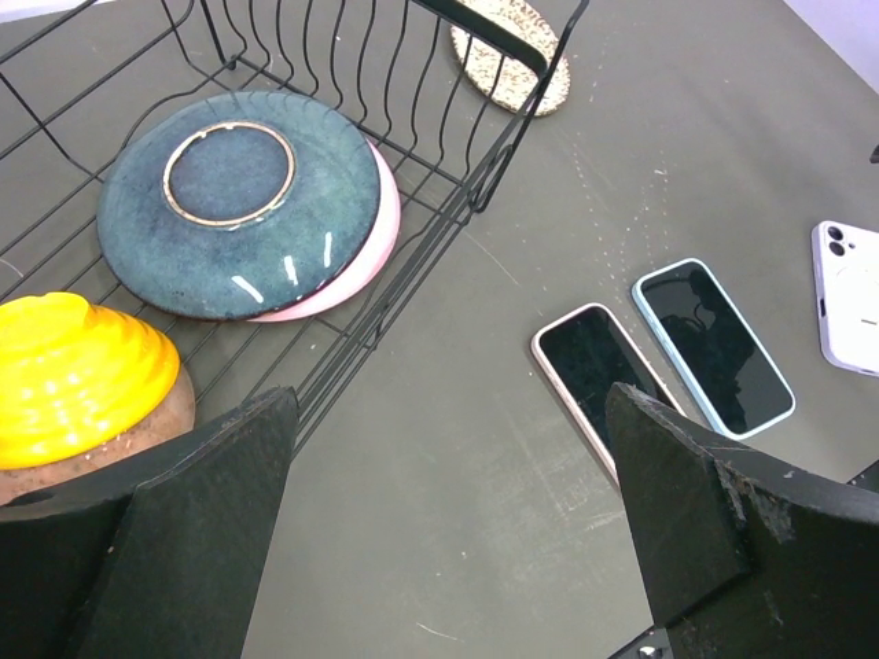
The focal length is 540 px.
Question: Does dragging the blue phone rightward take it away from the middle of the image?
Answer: yes

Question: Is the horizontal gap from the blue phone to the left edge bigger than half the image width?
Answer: yes

